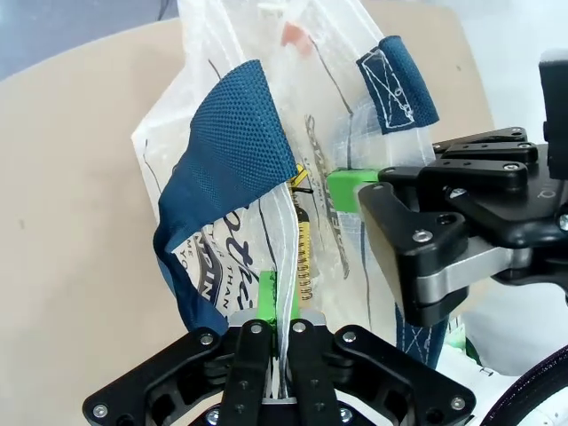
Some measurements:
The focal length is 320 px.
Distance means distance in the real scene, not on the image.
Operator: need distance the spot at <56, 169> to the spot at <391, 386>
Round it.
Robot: About 16 inches
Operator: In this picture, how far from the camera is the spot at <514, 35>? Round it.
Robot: About 20 inches
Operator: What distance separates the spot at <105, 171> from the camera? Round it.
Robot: About 14 inches
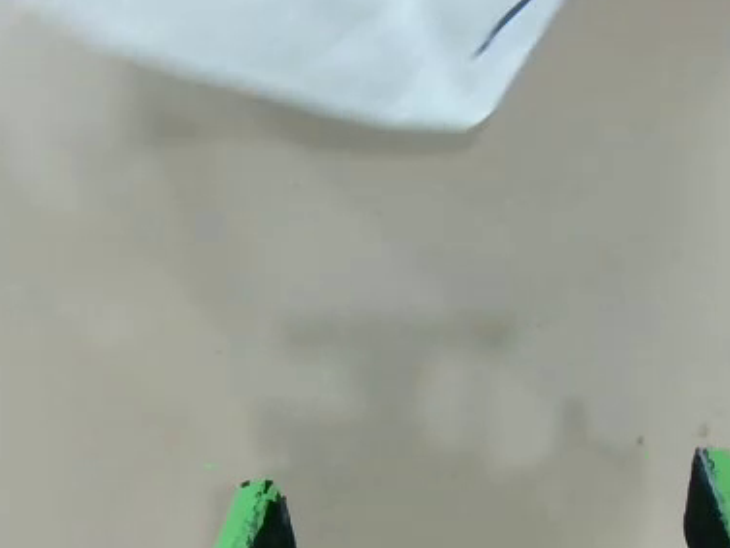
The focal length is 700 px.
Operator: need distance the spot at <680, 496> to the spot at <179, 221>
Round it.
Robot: About 9 inches
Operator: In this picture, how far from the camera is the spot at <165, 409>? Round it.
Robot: About 9 inches
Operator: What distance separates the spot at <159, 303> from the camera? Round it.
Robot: About 10 inches
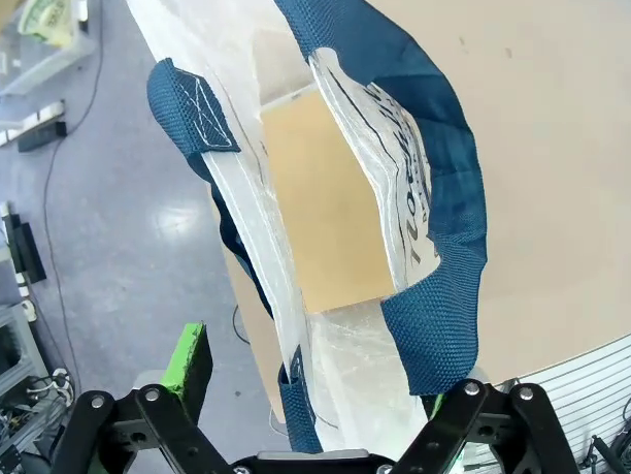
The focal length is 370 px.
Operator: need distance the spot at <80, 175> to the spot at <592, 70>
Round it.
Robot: About 66 inches
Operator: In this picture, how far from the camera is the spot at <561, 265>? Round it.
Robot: About 16 inches
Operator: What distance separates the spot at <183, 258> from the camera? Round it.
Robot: About 54 inches
